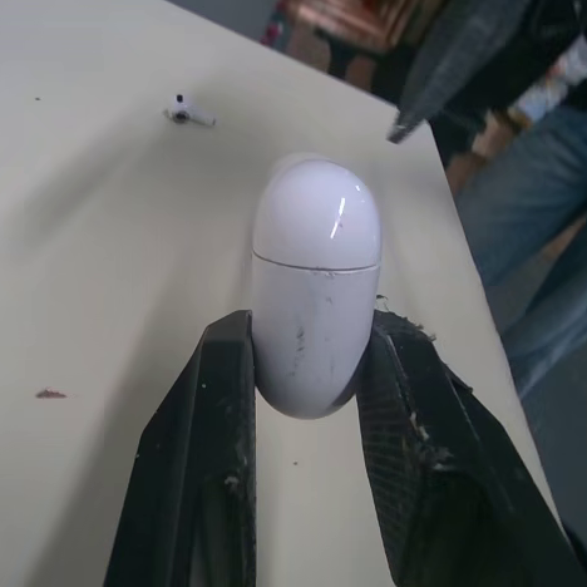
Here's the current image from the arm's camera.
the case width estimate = 0.8 inches
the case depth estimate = 2.9 inches
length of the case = 1.6 inches
